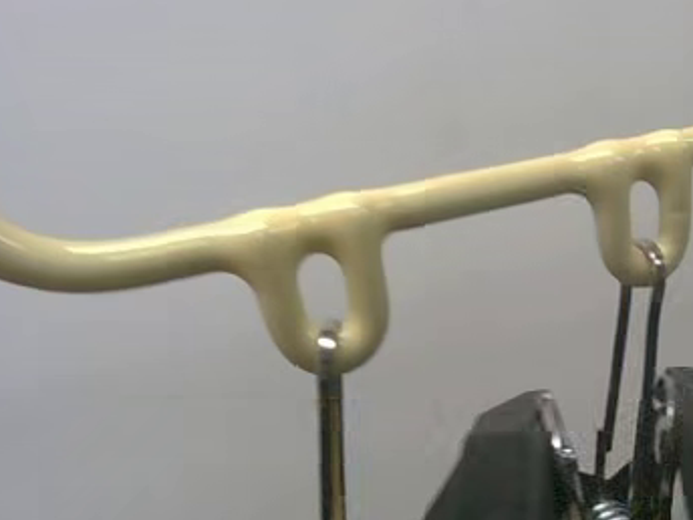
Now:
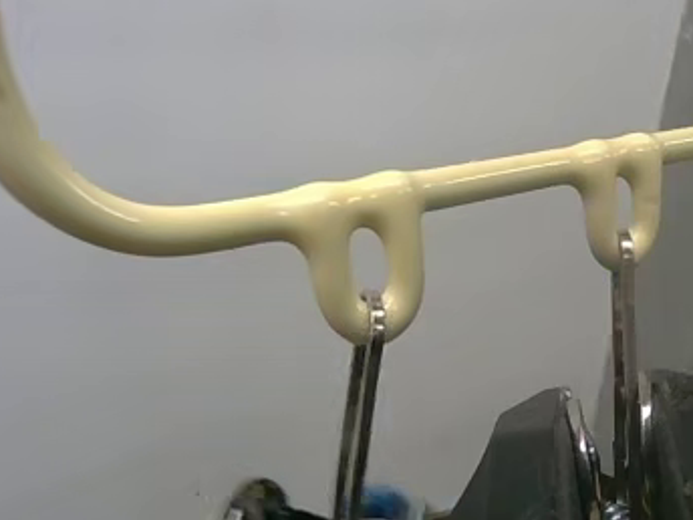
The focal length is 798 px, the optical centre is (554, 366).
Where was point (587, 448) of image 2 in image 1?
on the gripper
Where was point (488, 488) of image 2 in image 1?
on the gripper
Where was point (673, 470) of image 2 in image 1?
on the gripper
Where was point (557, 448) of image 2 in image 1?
on the gripper
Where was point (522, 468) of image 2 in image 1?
on the gripper
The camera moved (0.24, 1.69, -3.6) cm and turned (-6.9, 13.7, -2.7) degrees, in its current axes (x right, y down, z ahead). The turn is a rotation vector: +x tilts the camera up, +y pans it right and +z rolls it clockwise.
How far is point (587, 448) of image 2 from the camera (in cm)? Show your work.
Same point in image 1: it moves with the camera, so can't triangulate
Depth ≈ 9.1 cm
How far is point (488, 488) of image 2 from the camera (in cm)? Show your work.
Same point in image 1: it moves with the camera, so can't triangulate
Depth ≈ 8.1 cm
